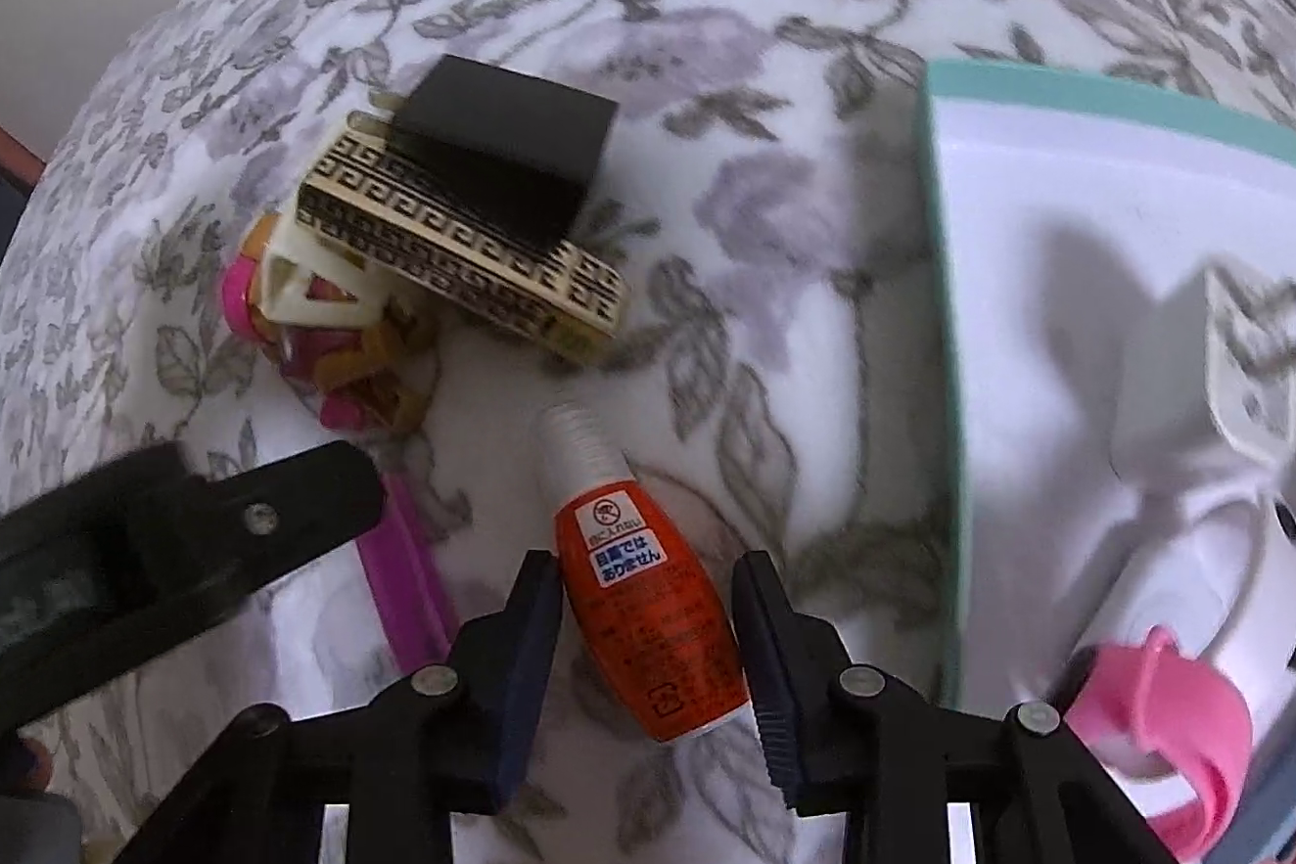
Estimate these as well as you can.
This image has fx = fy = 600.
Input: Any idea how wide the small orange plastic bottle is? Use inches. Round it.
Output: 1 inch
